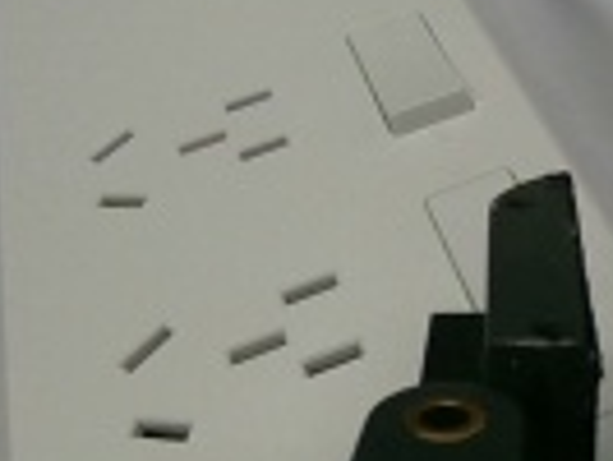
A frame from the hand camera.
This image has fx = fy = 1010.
[request] For this image, determine the depth of the spot at [610, 99]. I need it in cm.
[reply] I'd estimate 18.5 cm.
[request] Tell me how far it is between the spot at [34, 2] and the spot at [421, 255]. I need it in cm.
[reply] I'd say 10.9 cm.
[request] Quick sanity check: the spot at [39, 334] more than 33 cm out from the camera? True or false?
[reply] False.
[request] Need to know if the spot at [85, 431] is further from the camera than the spot at [94, 135]. True or false?
[reply] False.
[request] If I'm looking through this camera, how far away is the spot at [329, 186]? I need it in cm.
[reply] Looks like 15.3 cm.
